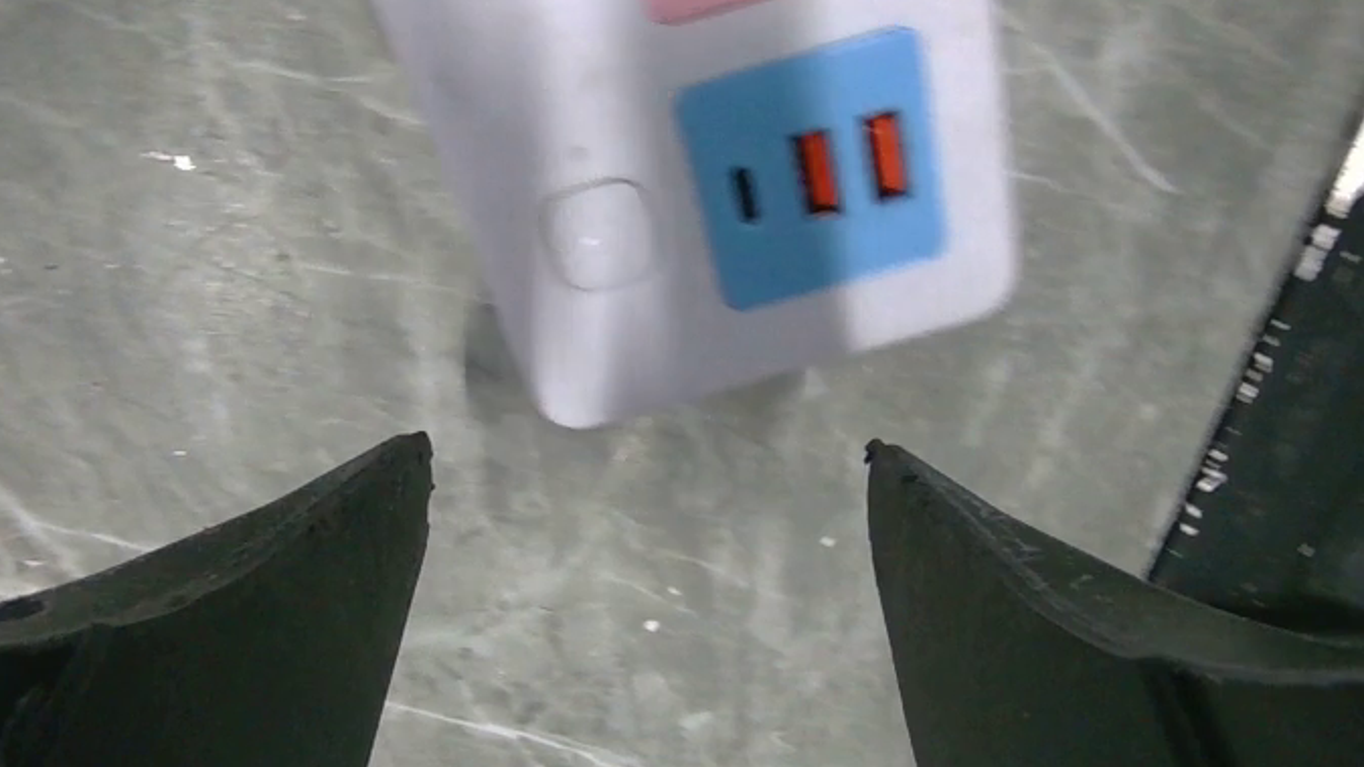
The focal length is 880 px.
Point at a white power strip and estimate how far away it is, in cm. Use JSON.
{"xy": [693, 35], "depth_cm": 11.3}
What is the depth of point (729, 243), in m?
0.13
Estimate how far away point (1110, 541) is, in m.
0.20
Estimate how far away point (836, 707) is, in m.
0.22
